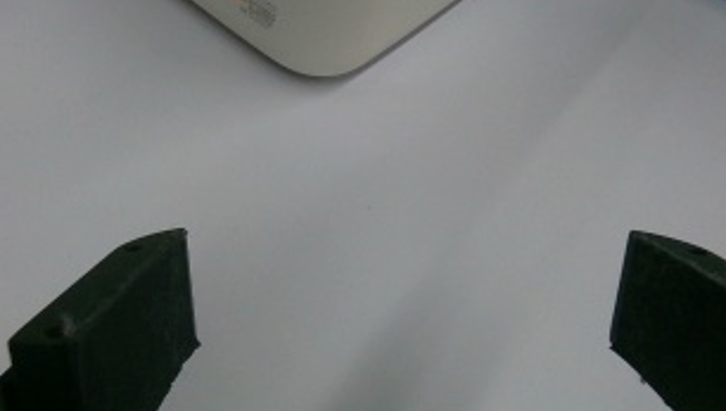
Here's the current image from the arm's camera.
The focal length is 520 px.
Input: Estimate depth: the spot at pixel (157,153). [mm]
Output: It's 213 mm away.
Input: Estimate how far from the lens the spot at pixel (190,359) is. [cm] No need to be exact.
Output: 17 cm.
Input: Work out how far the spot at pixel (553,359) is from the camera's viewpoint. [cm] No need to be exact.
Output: It's 20 cm away.
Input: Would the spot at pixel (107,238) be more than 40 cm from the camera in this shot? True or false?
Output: false
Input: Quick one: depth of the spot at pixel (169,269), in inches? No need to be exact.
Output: The camera is 3 in from the spot at pixel (169,269).
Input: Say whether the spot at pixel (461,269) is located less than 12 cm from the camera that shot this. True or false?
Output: false
